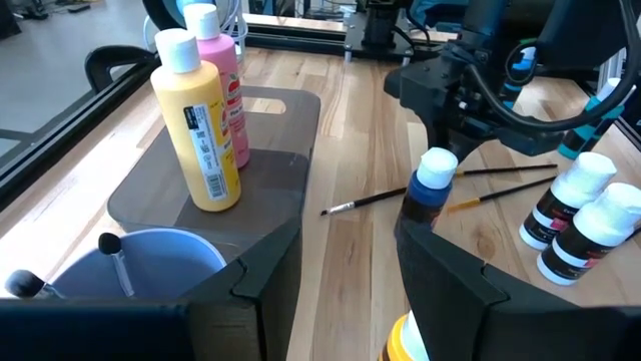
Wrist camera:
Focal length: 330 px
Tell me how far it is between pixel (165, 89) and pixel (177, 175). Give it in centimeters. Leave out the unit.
13.7
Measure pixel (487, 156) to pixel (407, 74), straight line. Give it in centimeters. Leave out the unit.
19.0
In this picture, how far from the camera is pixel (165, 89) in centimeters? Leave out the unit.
23.4
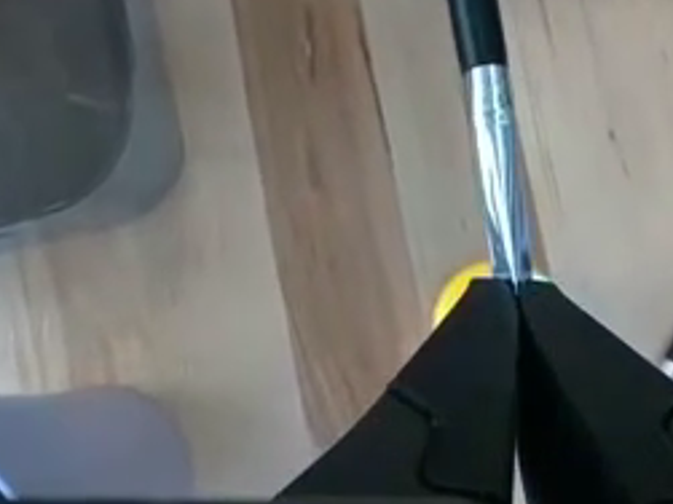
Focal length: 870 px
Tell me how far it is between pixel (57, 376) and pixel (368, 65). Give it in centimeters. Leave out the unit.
14.5
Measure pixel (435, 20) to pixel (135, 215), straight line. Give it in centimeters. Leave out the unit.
12.1
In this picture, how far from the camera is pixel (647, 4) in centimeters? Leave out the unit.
28.6
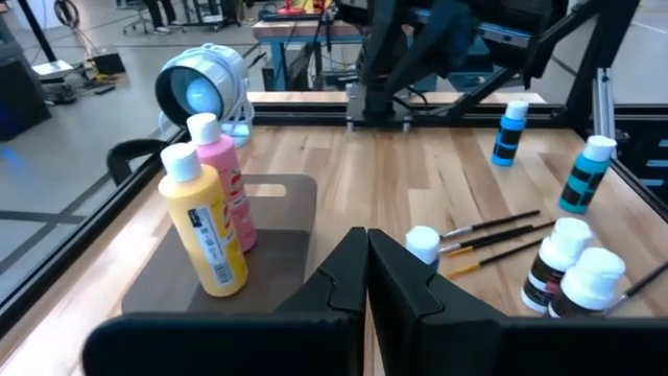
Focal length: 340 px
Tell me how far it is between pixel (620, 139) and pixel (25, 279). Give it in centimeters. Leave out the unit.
93.9
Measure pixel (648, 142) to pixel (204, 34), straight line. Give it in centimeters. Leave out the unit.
565.8
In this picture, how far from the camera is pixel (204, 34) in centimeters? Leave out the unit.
510.5
